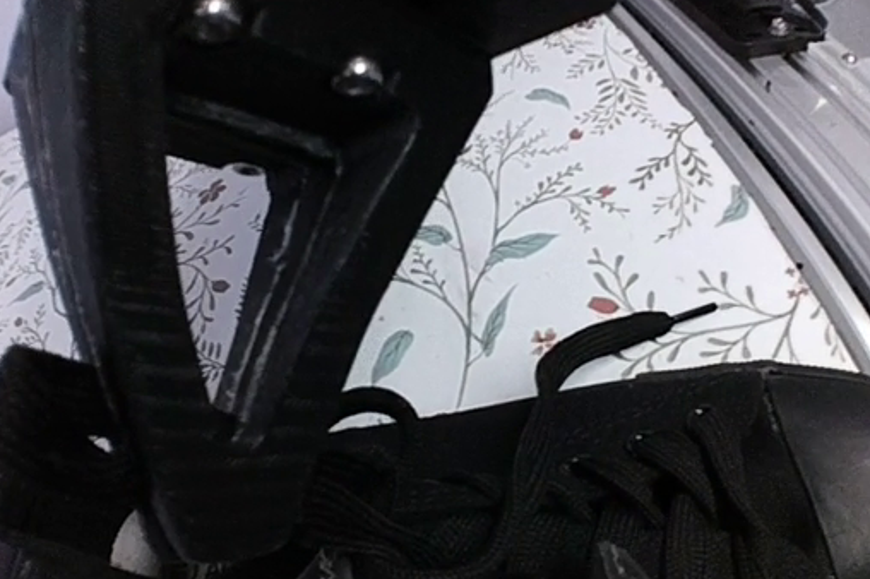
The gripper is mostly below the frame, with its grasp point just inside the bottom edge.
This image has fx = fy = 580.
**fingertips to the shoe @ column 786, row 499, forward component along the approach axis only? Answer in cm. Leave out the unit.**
1.4

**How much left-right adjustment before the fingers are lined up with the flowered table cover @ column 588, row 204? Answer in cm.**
right 4.8

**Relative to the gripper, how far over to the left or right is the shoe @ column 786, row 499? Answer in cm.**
right 6.7

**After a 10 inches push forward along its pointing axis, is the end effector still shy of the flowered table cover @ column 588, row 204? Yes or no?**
no

